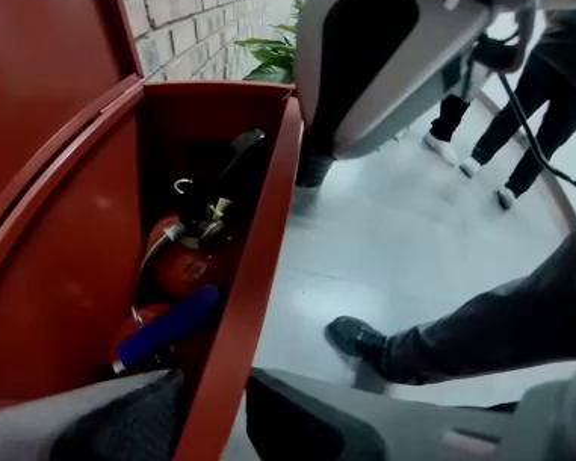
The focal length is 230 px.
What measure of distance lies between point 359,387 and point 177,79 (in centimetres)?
90.5

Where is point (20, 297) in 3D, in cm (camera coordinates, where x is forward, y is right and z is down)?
(9.0, -19.6, 4.5)

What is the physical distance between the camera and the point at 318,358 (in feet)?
2.093

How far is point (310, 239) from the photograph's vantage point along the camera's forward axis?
88.2cm

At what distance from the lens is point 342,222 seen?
3.176 feet

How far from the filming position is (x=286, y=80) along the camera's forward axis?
0.602 m

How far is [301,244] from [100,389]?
2.670 feet

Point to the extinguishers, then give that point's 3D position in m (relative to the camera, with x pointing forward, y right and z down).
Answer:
[179, 257], at (0.224, -0.115, 0.028)

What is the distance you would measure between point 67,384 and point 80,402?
8.32 inches

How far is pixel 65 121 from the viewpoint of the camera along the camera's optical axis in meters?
0.125

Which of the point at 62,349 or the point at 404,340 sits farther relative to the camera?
the point at 404,340

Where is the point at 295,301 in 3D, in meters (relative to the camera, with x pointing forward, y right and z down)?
(0.726, 0.030, 0.226)

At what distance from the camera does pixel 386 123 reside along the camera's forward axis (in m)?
0.092

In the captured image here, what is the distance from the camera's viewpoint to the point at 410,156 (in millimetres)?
1448

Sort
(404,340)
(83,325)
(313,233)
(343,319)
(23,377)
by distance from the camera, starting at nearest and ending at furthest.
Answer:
1. (23,377)
2. (83,325)
3. (404,340)
4. (343,319)
5. (313,233)

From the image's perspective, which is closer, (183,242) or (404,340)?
(183,242)

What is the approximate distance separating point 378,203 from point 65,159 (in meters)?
1.137

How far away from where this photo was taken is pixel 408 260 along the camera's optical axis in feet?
3.078
